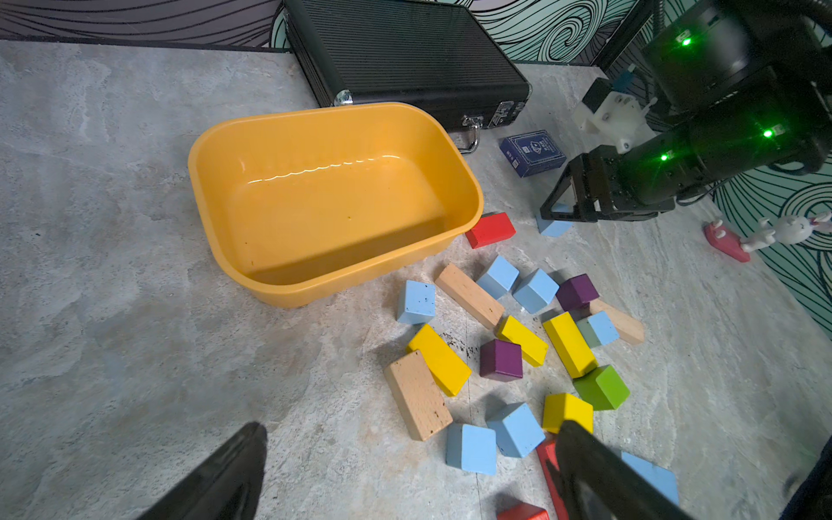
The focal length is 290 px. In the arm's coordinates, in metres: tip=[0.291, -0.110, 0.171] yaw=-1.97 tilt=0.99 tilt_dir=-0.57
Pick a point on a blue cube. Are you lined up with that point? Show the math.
Blue cube: at (472, 441)
Going straight down, the gripper lands at: (358, 433)
Gap right in the picture ≈ 0.087 m
Gap up in the picture ≈ -0.006 m
Picture right, in the arm's axes = (cos(yaw), sin(yaw)) = (cos(-1.97), sin(-1.97)) = (-0.389, -0.921)
Picture up, in the arm's axes = (-sin(yaw), cos(yaw)) = (0.921, -0.389)
Move = gap right · picture right + gap up · picture up = 0.087 · (-0.389, -0.921) + (-0.006) · (0.921, -0.389) = (-0.039, -0.078) m
New position = tip + move = (0.291, -0.110) + (-0.039, -0.078) = (0.252, -0.188) m
Length of the move = √((-0.039)² + (-0.078)²) = 0.087 m
Lined up (within 0.02 m)? 0.087 ≥ 0.02, so no
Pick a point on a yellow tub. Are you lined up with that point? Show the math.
Yellow tub: at (336, 193)
Going straight down, the gripper lands at: (358, 433)
Gap right in the picture ≈ -0.043 m
Gap up in the picture ≈ 0.218 m
Picture right, in the arm's axes = (cos(yaw), sin(yaw)) = (cos(-1.97), sin(-1.97)) = (-0.389, -0.921)
Picture up, in the arm's axes = (-sin(yaw), cos(yaw)) = (0.921, -0.389)
Move = gap right · picture right + gap up · picture up = -0.043 · (-0.389, -0.921) + 0.218 · (0.921, -0.389) = (0.218, -0.045) m
New position = tip + move = (0.291, -0.110) + (0.218, -0.045) = (0.509, -0.155) m
Length of the move = √(0.218² + (-0.045)²) = 0.223 m
Lined up (within 0.02 m)? 0.223 ≥ 0.02, so no
